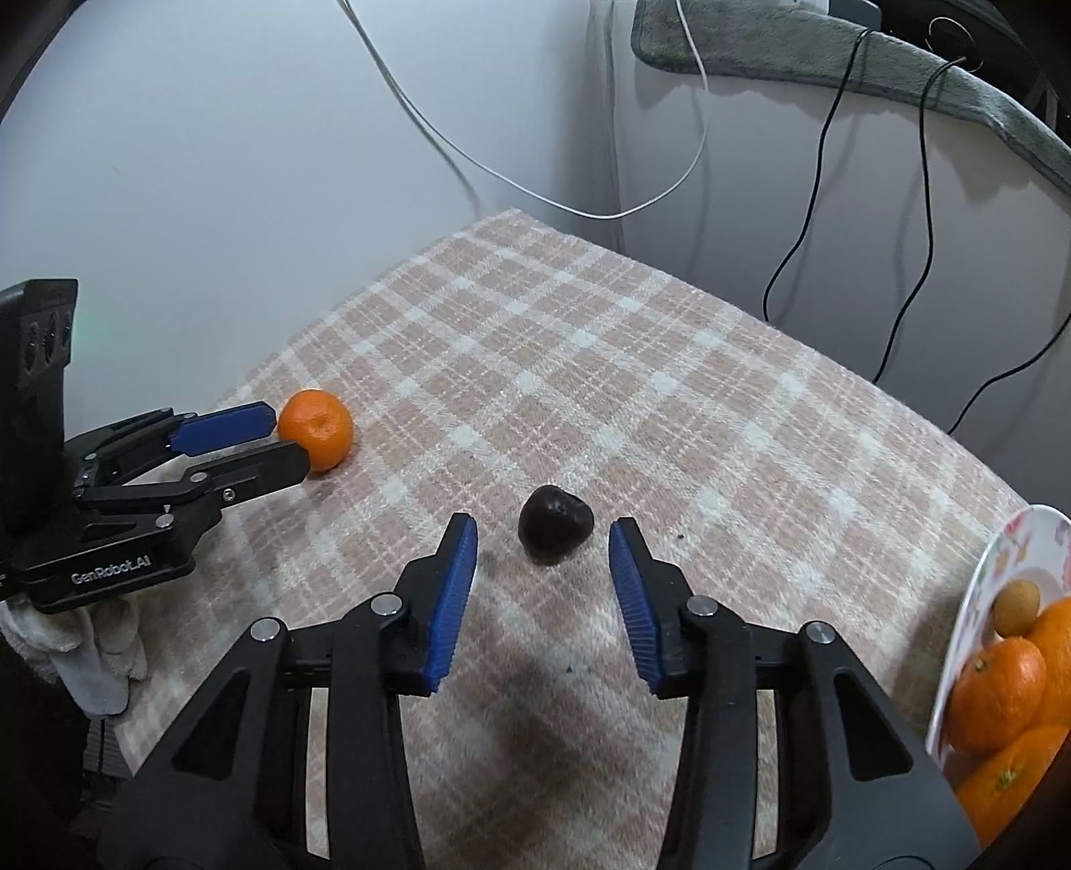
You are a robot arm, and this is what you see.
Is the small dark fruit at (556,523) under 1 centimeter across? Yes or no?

no

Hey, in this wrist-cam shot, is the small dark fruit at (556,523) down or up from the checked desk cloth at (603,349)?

down

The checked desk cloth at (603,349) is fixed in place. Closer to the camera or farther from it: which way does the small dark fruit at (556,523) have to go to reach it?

farther

